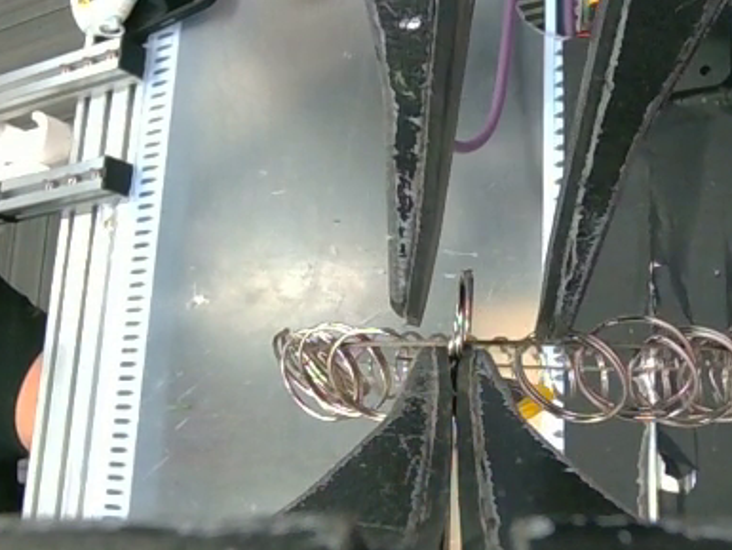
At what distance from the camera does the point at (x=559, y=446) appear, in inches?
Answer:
The point at (x=559, y=446) sits about 18.1 in away.
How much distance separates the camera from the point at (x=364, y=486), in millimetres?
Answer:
86 mm.
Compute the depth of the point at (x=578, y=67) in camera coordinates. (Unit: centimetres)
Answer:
50.0 cm from the camera.
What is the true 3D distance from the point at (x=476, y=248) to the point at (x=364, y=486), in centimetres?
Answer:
Somewhere around 44.3 cm.
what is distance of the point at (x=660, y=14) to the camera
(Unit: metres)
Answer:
About 0.103 m from the camera.
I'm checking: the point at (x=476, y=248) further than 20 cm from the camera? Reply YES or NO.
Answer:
YES
